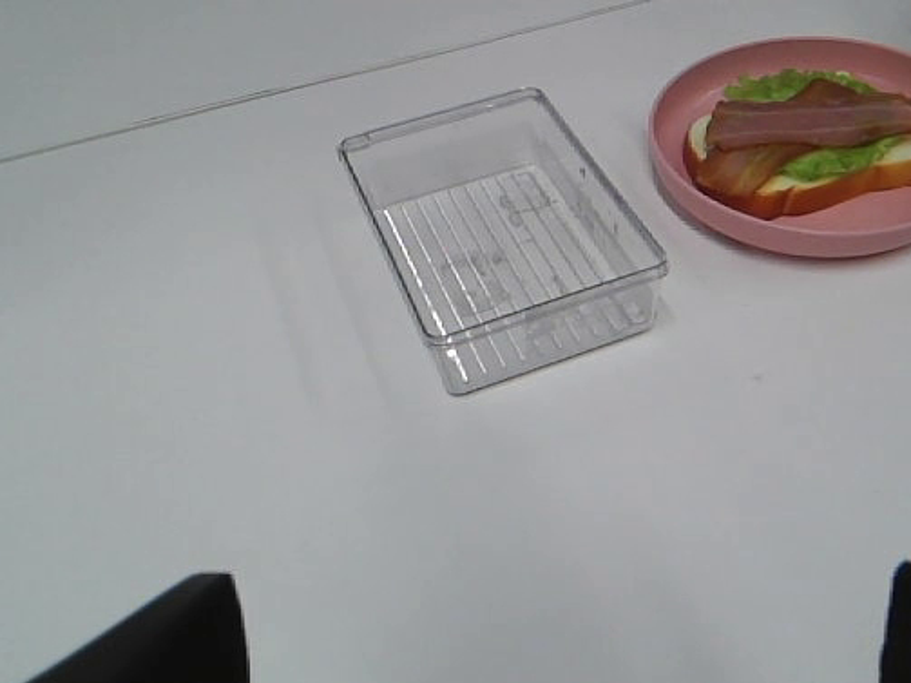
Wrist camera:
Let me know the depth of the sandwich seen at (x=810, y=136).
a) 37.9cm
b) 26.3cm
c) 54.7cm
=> c
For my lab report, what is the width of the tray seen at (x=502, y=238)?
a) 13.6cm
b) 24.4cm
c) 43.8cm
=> a
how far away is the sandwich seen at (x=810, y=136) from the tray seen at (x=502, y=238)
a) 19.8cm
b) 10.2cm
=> a
